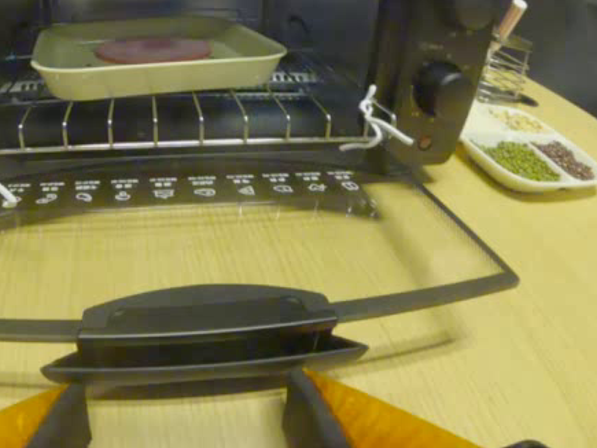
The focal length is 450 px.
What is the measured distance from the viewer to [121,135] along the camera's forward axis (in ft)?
0.73

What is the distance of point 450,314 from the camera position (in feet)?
0.73

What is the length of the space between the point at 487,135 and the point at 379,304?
0.964ft

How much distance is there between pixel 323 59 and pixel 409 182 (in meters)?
0.12

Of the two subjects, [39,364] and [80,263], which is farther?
[80,263]

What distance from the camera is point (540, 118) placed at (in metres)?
0.51

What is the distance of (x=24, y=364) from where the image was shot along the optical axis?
0.15m

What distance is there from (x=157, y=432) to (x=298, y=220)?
0.520ft

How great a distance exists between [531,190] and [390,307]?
24.0 centimetres

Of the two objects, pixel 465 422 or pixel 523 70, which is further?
pixel 523 70

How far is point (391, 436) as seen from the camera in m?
0.11

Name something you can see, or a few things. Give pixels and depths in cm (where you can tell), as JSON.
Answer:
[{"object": "black electric oven", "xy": [459, 33], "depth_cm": 24.1}, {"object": "door handle", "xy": [198, 326], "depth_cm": 13.9}, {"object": "wire holder", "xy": [502, 63]}]

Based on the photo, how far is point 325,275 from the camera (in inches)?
9.13

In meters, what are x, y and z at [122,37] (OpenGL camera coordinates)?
(-0.131, 0.167, -0.296)

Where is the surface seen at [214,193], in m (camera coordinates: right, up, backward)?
(-0.049, 0.021, -0.257)

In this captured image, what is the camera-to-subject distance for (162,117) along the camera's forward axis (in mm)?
232

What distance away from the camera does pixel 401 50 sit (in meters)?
0.24

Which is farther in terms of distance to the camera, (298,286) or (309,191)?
(309,191)
